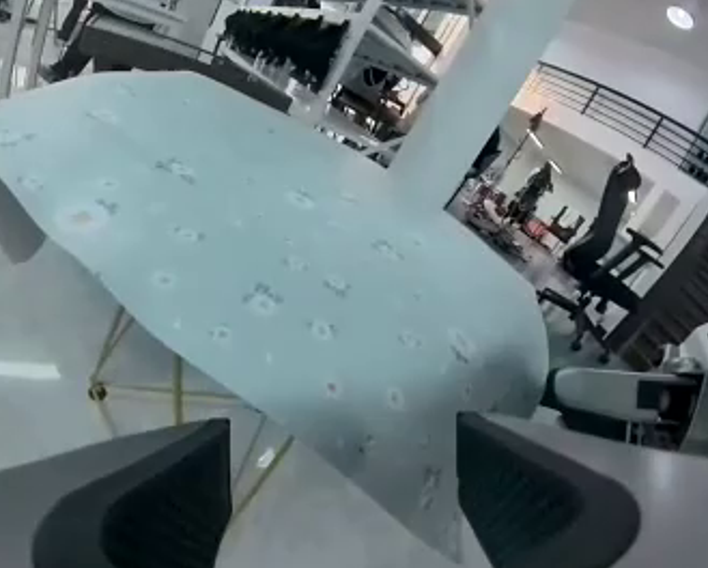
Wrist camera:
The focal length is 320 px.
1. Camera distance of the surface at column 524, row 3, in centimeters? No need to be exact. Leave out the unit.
96
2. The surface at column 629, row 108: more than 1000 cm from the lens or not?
Nope.
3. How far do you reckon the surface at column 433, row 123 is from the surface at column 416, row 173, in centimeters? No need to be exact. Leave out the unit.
23
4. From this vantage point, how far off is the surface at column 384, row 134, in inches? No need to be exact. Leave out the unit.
119
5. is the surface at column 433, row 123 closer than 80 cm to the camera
Nope.
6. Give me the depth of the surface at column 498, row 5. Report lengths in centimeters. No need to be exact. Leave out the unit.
101
